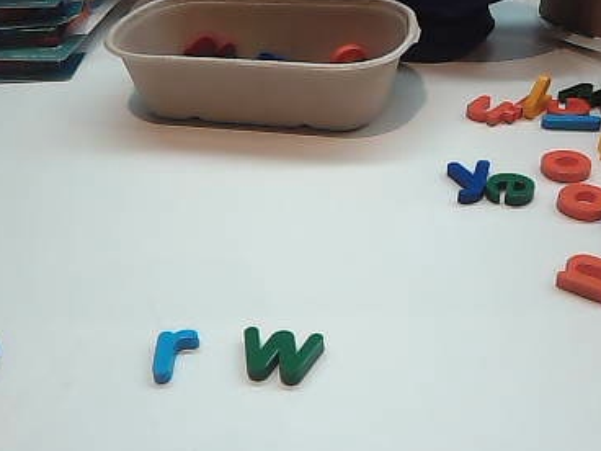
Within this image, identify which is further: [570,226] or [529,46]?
[529,46]

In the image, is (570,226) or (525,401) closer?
(525,401)

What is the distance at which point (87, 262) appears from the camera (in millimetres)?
352

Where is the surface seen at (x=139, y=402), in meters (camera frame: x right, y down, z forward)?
(-0.061, 0.067, 0.279)

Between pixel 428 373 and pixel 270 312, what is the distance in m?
0.072

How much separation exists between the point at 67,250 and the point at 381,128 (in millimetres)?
196

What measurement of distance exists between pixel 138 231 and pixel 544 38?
34.0cm

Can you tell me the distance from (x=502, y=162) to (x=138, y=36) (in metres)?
0.249

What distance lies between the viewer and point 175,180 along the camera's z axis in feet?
1.339

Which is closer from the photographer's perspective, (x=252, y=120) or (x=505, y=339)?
(x=505, y=339)

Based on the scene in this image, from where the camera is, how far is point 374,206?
14.85 inches

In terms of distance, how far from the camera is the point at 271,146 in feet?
1.423

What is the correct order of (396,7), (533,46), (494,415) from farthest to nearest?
1. (533,46)
2. (396,7)
3. (494,415)

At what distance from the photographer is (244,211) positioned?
1.248 ft

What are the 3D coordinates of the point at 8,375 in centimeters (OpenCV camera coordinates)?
(-11.6, 5.9, 29.4)

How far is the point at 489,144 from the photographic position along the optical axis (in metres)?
0.423

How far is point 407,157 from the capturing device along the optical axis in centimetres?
41.5

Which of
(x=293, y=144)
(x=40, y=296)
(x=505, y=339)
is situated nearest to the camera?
(x=505, y=339)

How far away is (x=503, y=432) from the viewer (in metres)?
0.260

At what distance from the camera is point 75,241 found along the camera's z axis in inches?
14.41

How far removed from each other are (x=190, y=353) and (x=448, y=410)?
0.103 meters

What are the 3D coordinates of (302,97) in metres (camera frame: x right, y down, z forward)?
(0.001, -0.073, 0.424)

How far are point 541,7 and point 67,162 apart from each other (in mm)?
372
